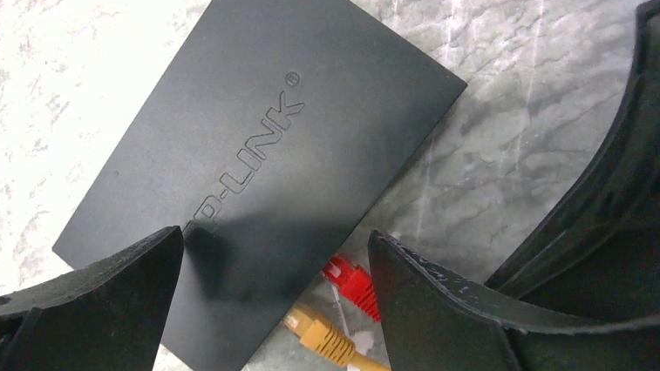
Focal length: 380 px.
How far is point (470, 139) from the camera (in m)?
0.16
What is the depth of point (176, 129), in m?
0.15
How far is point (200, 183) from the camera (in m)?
0.15
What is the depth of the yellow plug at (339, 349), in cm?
16.9
